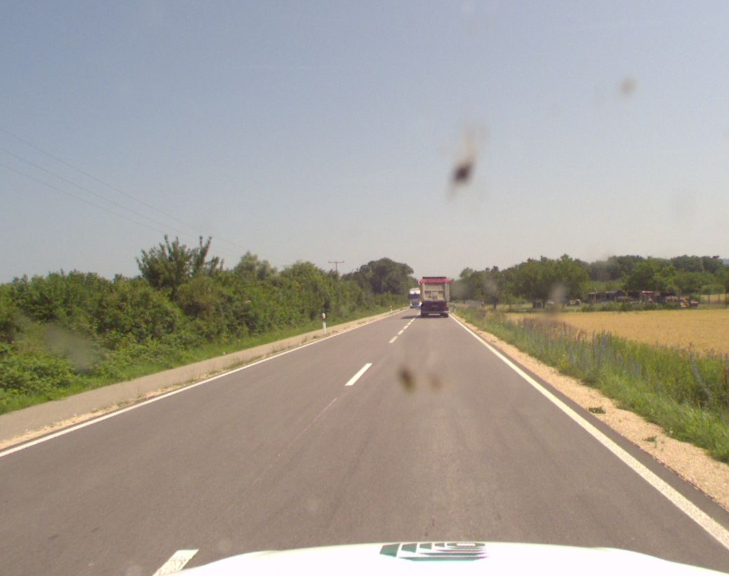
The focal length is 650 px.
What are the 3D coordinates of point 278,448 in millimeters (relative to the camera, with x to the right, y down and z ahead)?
(-859, 1667, 6897)

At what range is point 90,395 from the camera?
15.3 m

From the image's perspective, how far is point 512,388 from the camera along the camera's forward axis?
10875 mm

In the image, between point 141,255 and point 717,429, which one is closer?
point 717,429

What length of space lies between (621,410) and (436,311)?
49.0 meters

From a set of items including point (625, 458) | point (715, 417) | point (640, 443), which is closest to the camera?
point (625, 458)

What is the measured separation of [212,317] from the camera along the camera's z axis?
2845 centimetres

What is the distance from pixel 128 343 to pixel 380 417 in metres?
16.1

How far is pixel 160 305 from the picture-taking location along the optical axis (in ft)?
79.8

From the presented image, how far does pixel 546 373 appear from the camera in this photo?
13457 mm

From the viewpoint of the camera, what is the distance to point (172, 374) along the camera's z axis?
62.4 feet

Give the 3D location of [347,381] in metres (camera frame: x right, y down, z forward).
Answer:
(-0.26, 1.77, 12.59)

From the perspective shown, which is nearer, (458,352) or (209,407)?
(209,407)

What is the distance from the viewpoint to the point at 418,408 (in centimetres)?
919

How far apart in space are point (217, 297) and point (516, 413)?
21795mm

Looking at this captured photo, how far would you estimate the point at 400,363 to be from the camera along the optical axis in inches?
625

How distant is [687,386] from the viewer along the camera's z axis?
372 inches

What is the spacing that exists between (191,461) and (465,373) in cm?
792

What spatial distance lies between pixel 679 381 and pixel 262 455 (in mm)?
6974

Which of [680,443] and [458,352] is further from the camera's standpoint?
[458,352]

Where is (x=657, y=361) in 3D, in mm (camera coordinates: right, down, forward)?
(5865, 1424, 12322)

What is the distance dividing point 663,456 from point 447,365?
9.07 meters

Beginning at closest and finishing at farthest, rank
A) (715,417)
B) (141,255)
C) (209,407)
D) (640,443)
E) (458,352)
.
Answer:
1. (640,443)
2. (715,417)
3. (209,407)
4. (458,352)
5. (141,255)
